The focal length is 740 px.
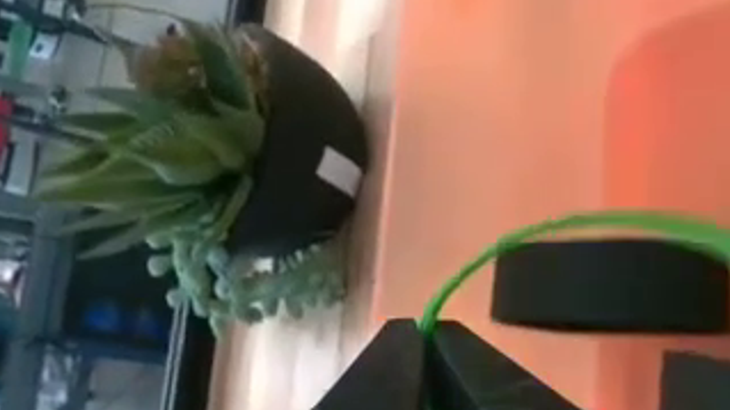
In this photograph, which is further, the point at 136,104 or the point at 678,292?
the point at 136,104

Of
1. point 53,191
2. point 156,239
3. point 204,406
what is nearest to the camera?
point 53,191

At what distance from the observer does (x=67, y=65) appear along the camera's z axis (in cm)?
411.7

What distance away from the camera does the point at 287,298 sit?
0.301 meters

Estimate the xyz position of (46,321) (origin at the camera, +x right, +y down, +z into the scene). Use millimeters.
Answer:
(-1081, 397, 2487)

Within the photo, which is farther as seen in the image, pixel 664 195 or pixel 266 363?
pixel 266 363

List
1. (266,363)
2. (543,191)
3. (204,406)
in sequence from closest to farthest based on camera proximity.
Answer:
(543,191) → (266,363) → (204,406)

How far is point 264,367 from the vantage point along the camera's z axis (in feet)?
1.176

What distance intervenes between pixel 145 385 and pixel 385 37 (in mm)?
2830

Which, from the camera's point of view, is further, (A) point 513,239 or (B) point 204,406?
(B) point 204,406

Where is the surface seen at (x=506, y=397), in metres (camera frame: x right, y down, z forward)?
(0.015, 0.021, 0.079)

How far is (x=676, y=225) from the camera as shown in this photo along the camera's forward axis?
0.588 feet

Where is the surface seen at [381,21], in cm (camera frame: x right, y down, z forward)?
(0.7, -8.2, 33.6)

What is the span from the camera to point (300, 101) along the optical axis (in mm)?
289

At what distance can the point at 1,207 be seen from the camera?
2.818 meters

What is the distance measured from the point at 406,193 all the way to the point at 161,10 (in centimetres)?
371.2

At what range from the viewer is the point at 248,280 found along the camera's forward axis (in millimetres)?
297

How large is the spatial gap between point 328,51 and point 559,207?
0.647ft

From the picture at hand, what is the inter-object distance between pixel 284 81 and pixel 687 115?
15.0 centimetres

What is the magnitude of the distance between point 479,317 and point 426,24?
0.249 feet

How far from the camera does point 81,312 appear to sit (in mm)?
2467

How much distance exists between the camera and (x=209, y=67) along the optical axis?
27.4 cm

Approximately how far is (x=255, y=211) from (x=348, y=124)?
0.195 feet
